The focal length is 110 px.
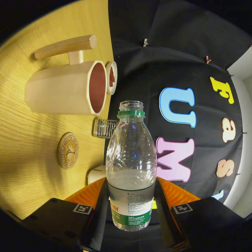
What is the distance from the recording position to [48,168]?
0.547 ft

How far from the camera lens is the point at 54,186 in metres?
0.169

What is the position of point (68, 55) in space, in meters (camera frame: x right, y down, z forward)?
(-0.060, -0.084, 0.085)

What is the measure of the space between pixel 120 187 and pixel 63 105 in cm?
11.2

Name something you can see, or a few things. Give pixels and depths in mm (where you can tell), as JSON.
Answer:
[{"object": "clear plastic bottle", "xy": [131, 164]}, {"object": "wooden table", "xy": [11, 147]}, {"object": "cream cup", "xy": [65, 89], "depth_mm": 98}, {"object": "small white dish", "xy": [111, 77]}, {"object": "wire holder", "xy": [104, 128]}, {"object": "round wooden coaster", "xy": [67, 150], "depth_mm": 239}]

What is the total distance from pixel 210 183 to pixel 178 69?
1197mm

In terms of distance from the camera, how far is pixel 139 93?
78.9 cm

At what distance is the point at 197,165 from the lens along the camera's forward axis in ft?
2.213

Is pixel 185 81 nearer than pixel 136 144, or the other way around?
pixel 136 144

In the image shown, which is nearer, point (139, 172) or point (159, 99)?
point (139, 172)

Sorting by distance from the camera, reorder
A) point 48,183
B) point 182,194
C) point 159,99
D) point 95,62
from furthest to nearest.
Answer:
point 159,99 > point 48,183 > point 95,62 > point 182,194

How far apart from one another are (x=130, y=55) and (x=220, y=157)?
1.326 m

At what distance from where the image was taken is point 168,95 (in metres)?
0.779

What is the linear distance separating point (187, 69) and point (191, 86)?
24.1 cm

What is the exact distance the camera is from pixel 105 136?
437mm

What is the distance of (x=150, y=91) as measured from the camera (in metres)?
0.789

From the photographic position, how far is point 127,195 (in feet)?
0.299

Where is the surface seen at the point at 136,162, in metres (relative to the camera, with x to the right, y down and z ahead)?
(0.009, 0.038, 0.099)
